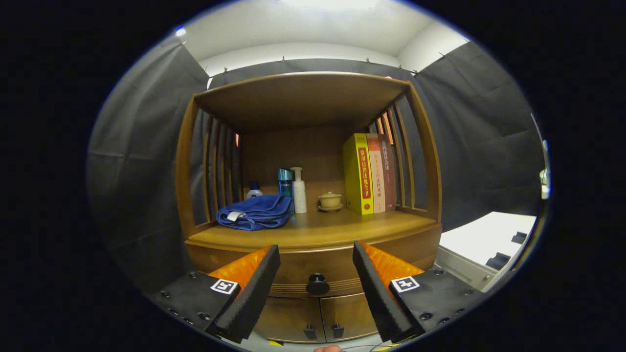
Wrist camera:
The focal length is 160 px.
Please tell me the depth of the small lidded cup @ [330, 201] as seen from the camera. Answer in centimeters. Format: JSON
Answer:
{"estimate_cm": 56.1}
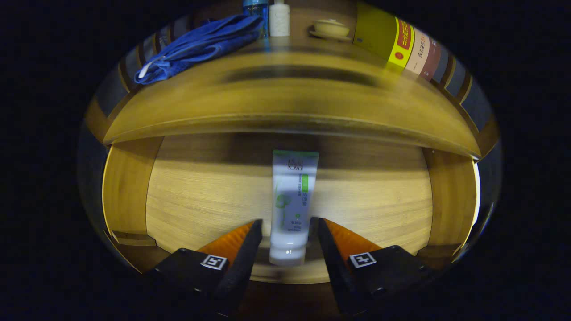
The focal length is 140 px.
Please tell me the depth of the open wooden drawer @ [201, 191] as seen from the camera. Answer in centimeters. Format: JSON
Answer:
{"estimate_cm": 15.7}
